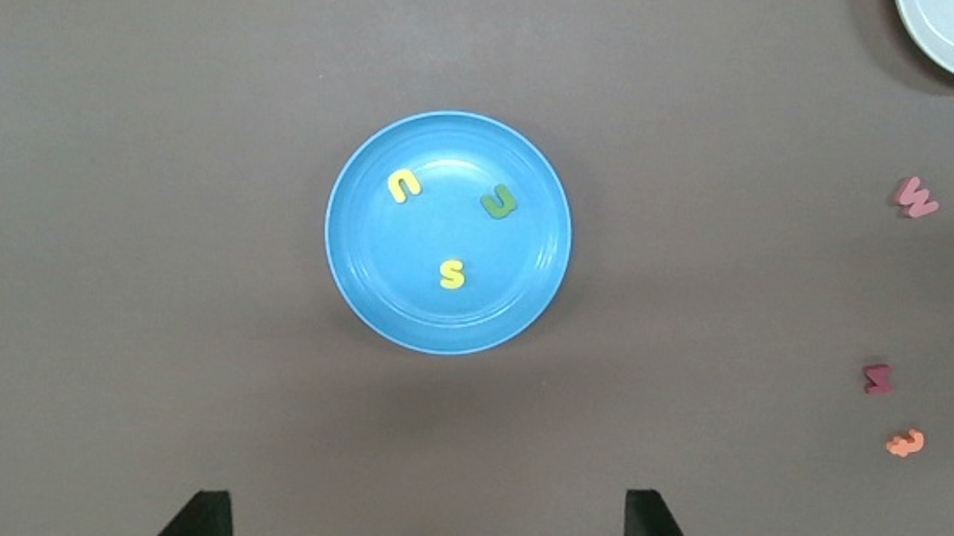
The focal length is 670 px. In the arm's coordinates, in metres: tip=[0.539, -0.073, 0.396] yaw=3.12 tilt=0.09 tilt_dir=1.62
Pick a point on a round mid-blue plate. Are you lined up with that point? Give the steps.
Round mid-blue plate: at (446, 212)
Where the gripper would land: (457, 242)
Gap right in the image ≈ -0.010 m
Gap up in the image ≈ 0.026 m
Image right, in the arm's axes = (cos(yaw), sin(yaw)) = (cos(3.12), sin(3.12)) = (-1.000, 0.022)
Image up, in the arm's axes = (-sin(yaw), cos(yaw)) = (-0.022, -1.000)
Move = gap right * image right + gap up * image up = -0.010 * (-1.000, 0.022) + 0.026 * (-0.022, -1.000) = (0.009, -0.026) m
Target = tip + move = (0.539, -0.073) + (0.009, -0.026) = (0.548, -0.099) m
Distance to move = sqrt(0.009^2 + (-0.026)^2) = 0.028 m
Lined up (within 0.02 m)? 0.028 >= 0.02, so no
